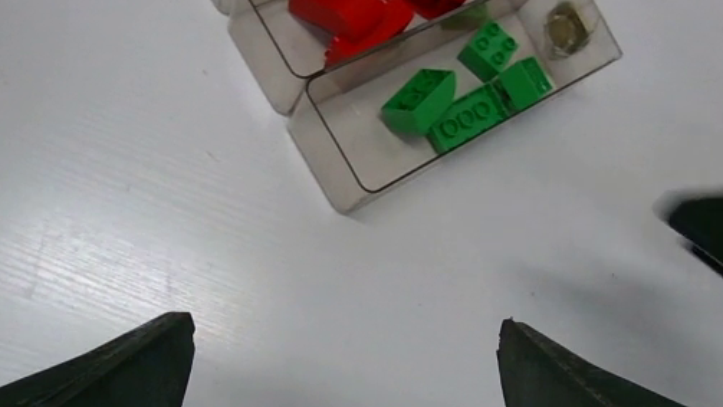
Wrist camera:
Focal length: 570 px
The side of the image the red plastic toy brick at (334,2) must move toward to reach the green brick at (477,111) is the right.
Vertical direction of the red plastic toy brick at (334,2) from the green lego at (414,110) in the frame: up
Toward the green brick at (477,111), the red plastic toy brick at (334,2) must move in the image in this vertical direction: down.
